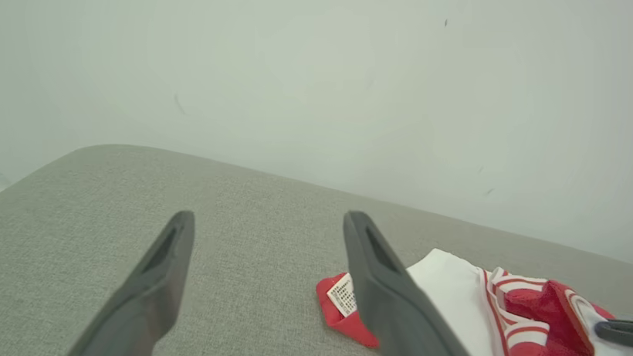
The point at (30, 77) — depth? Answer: ~599 millimeters
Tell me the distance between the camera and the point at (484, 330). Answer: ~290 millimeters
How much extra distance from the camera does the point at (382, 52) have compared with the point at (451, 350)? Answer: ~526 millimeters
